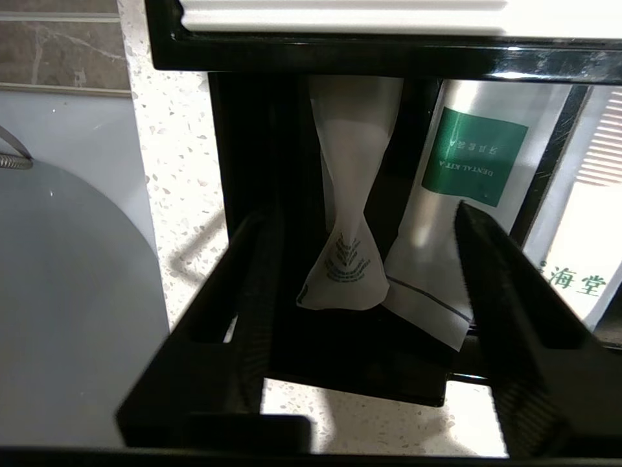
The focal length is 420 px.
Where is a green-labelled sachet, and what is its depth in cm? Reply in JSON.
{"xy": [472, 161], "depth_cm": 14.2}
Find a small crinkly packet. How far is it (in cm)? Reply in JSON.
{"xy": [346, 215], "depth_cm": 15.6}
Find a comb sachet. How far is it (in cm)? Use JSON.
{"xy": [608, 188], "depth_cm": 14.5}
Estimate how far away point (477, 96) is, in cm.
13.3
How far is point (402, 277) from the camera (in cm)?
17.2
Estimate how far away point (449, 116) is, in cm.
13.9
